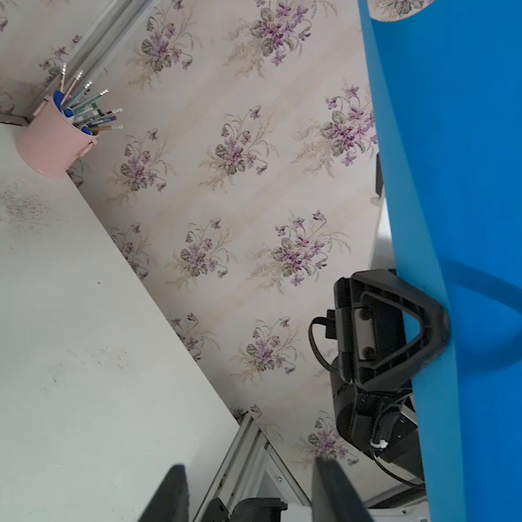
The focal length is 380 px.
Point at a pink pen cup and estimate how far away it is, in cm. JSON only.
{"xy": [51, 143], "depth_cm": 67.7}
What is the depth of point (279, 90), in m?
0.693
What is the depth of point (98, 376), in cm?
56.6
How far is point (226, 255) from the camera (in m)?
0.778
